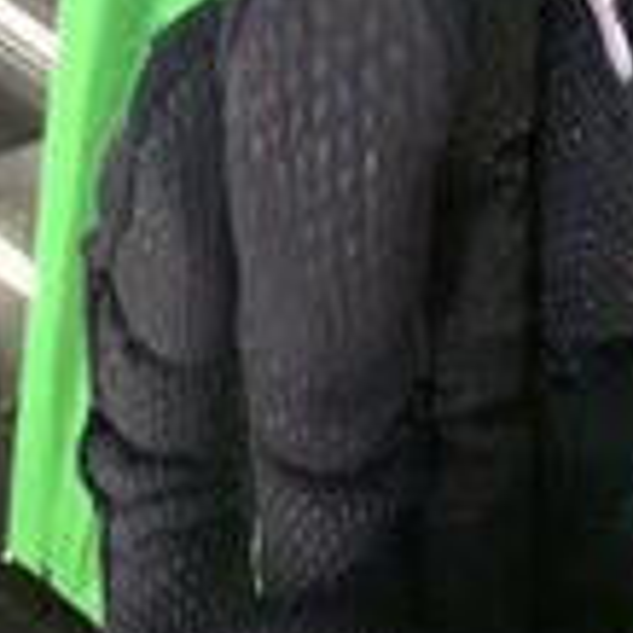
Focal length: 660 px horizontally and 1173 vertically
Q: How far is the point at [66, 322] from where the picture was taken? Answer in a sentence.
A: The distance between the lens and the point at [66, 322] is 1281 millimeters.
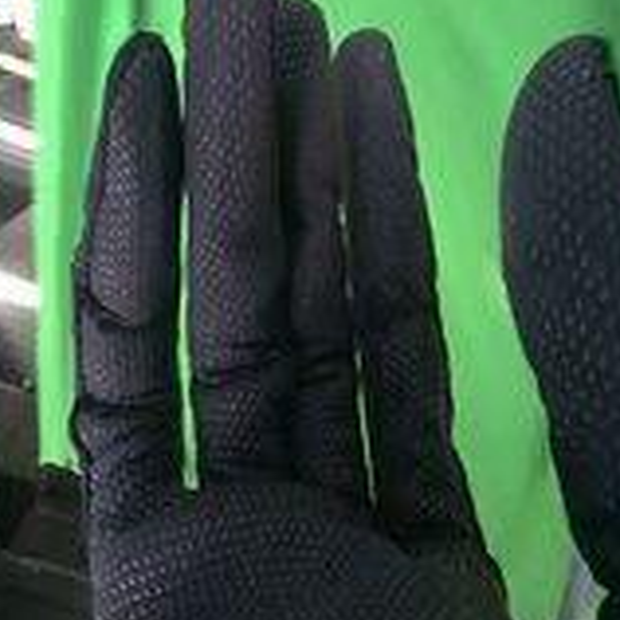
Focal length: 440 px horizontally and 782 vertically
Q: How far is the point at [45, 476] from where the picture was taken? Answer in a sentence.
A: The distance between the lens and the point at [45, 476] is 2356 millimeters.
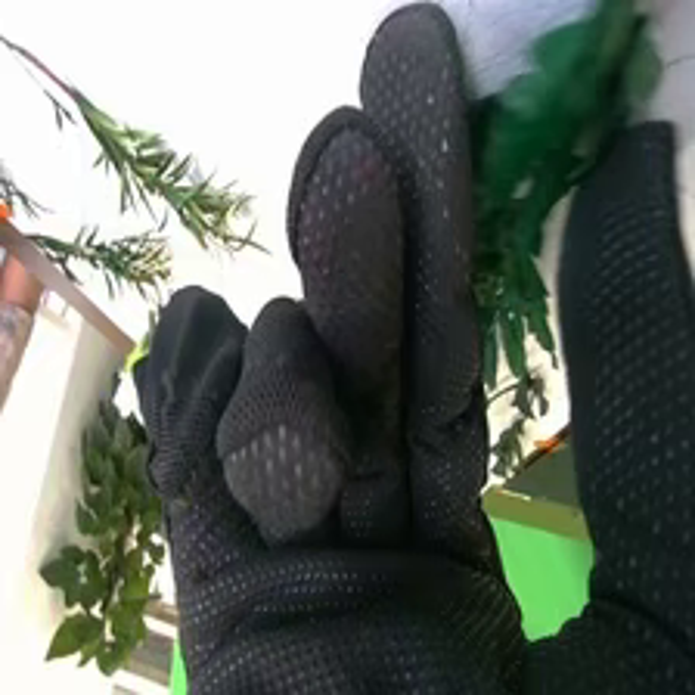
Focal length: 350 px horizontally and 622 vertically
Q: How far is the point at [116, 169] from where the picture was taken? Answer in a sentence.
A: The distance between the lens and the point at [116, 169] is 124 millimeters.
